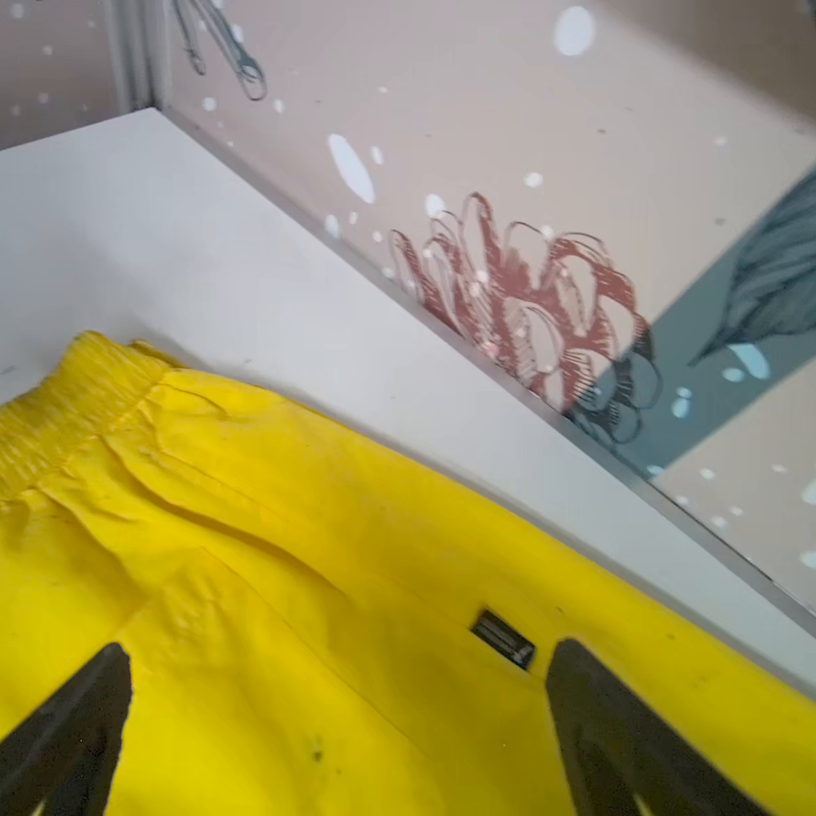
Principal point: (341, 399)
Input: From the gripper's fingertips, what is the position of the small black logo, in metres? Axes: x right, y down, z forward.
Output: [0.092, 0.076, 0.167]
